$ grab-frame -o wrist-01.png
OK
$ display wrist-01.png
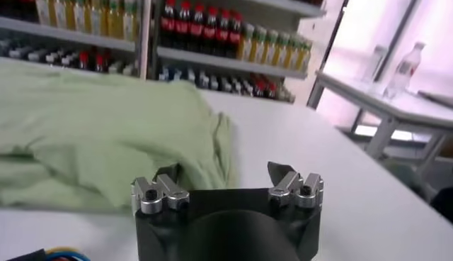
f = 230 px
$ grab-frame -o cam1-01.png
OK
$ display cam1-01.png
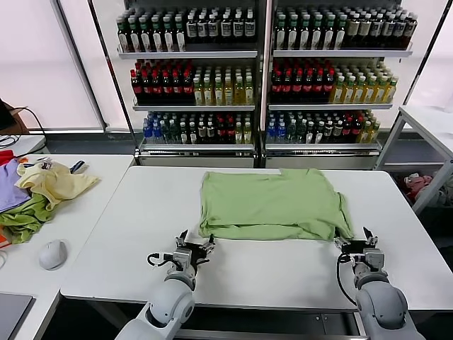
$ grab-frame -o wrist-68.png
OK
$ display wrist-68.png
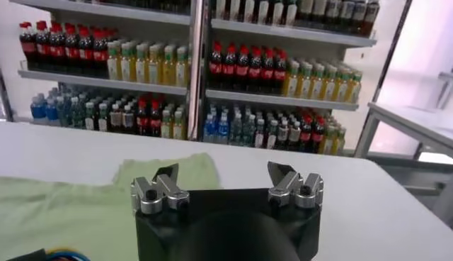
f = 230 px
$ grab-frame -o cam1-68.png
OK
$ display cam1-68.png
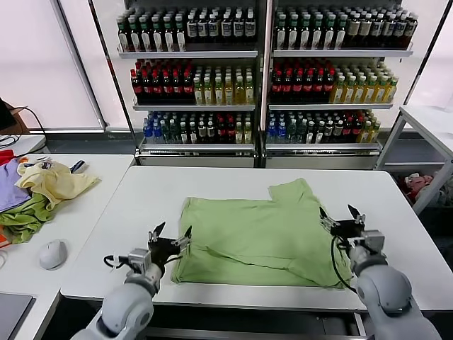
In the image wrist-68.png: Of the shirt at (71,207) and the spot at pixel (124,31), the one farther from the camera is the spot at pixel (124,31).
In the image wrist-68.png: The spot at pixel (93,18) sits five feet from the camera.
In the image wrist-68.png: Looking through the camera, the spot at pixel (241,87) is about four feet away.
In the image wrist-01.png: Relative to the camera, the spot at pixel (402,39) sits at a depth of six feet.
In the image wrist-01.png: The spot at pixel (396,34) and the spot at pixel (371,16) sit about one foot from each other.
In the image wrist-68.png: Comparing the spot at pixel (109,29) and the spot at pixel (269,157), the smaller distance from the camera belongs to the spot at pixel (269,157).
